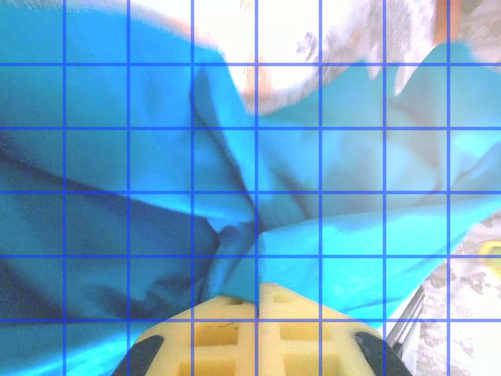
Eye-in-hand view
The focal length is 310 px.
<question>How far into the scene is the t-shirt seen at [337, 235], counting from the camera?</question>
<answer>12.6 cm</answer>
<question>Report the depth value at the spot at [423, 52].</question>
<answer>44.3 cm</answer>
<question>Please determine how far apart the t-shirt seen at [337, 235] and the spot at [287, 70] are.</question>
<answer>10.9 cm</answer>
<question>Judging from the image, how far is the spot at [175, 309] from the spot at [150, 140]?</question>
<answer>6.8 cm</answer>
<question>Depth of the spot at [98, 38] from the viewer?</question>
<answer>9.0 cm</answer>
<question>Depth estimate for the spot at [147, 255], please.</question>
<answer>11.3 cm</answer>
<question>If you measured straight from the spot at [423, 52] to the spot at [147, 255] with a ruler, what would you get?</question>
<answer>49.3 cm</answer>
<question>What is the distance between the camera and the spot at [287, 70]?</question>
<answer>18.4 cm</answer>
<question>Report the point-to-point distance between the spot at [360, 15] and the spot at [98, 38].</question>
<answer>24.1 cm</answer>
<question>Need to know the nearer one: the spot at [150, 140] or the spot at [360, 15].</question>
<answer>the spot at [150, 140]</answer>
